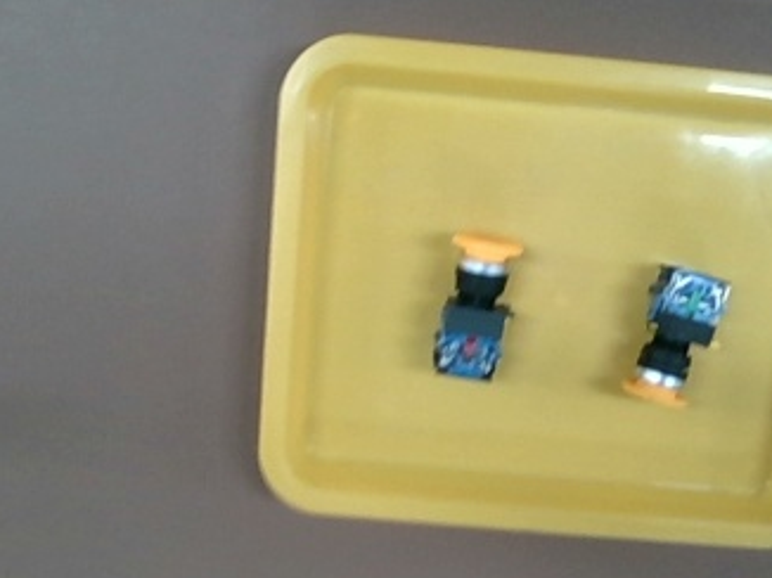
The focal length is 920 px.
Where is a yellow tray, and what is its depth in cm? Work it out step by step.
Location: (623, 169)
Endpoints: (552, 529), (595, 60)
Size in pixels = sqrt((595 - 552)^2 + (529 - 60)^2) = 471 px
Actual size: about 26.6 cm
Distance = focal length * actual size / size in pixels = 920 * 26.6 / 471 = 52.0 cm
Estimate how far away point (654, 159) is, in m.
0.517
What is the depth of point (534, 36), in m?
0.499
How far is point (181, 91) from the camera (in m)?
0.504
